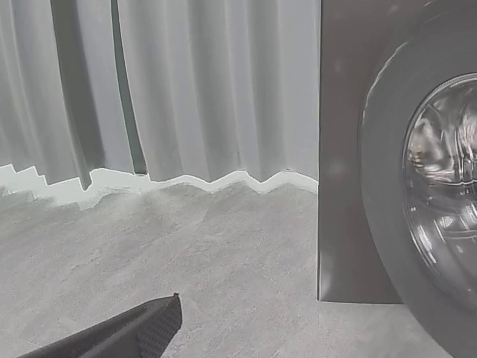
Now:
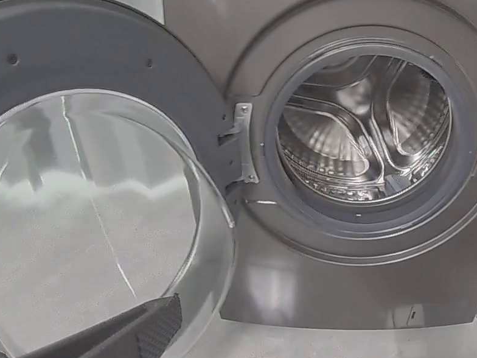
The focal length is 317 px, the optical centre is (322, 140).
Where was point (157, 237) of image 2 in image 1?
[227, 230]
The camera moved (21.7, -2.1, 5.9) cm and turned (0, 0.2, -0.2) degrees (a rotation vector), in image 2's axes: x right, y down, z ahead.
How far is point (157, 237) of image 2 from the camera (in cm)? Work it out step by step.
Same point in image 1: (227, 230)
Lens distortion: too large to triangulate
Estimated depth: about 91.6 cm
